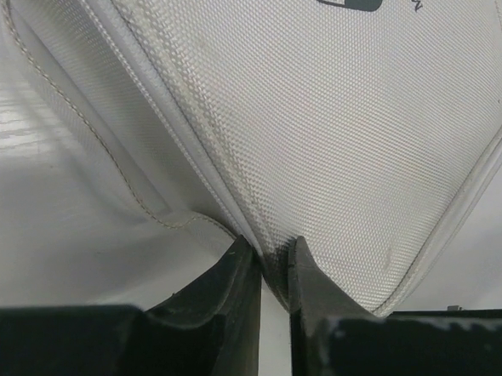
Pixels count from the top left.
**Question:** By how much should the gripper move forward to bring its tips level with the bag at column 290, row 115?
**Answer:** Still 2.9 centimetres.

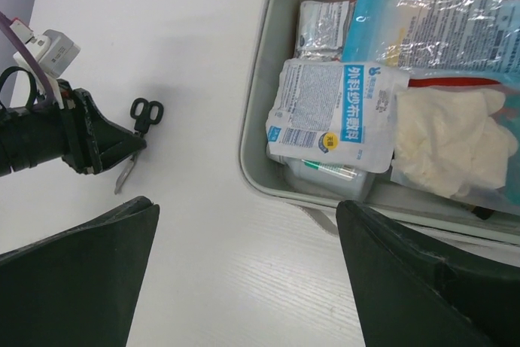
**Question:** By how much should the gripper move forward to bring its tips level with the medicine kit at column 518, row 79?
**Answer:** Still 11.3 centimetres.

